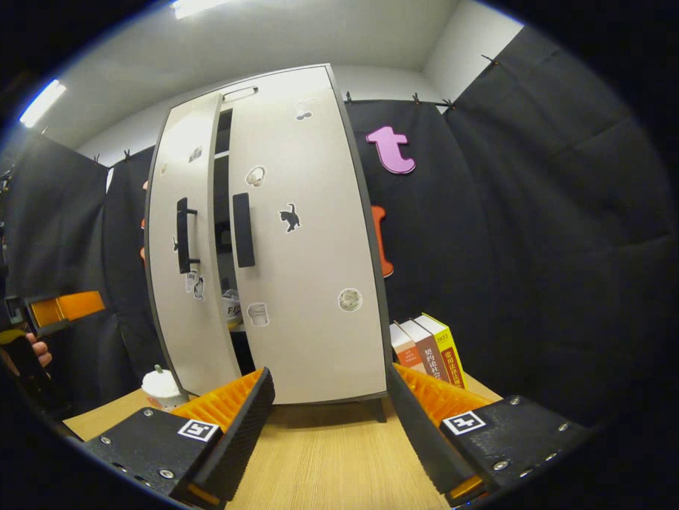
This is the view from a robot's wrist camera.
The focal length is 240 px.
* **the white shoe located at column 231, row 309 camera distance:** 447 mm.
* **camera range to pixel column 340, row 372:** 419 mm.
* **depth reading for the cabinet located at column 303, row 272:** 434 mm.
